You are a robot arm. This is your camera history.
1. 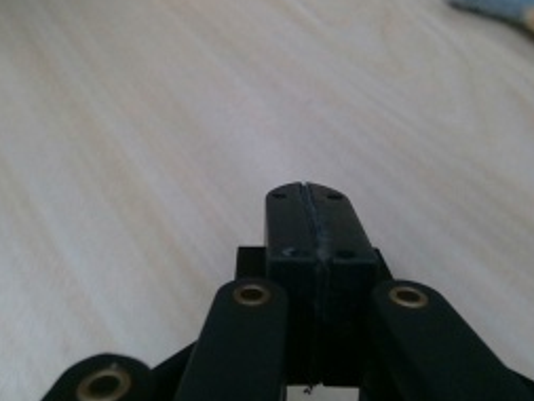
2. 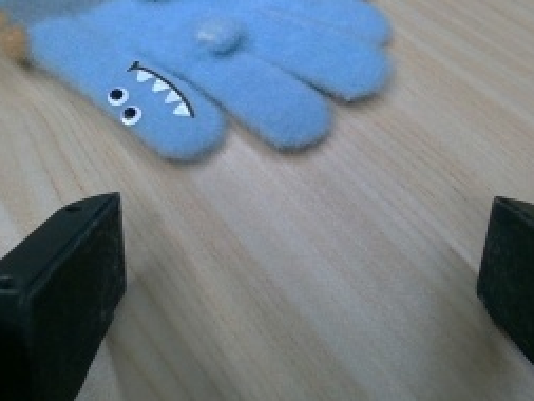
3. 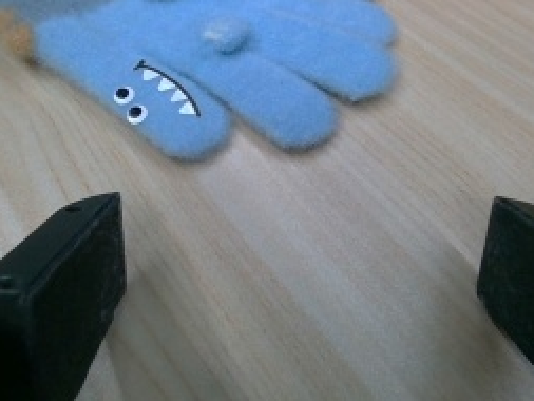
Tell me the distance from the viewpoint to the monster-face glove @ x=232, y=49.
12.5 cm
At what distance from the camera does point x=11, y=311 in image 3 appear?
5.3 cm
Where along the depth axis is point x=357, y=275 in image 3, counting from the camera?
10.5 cm
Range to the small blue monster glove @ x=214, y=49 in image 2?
12.5 cm
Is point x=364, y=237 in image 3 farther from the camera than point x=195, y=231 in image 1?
nope
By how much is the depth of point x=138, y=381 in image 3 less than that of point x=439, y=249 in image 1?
4.1 cm
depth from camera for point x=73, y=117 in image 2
12.4 cm
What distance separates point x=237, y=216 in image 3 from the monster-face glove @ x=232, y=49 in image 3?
4.8 cm
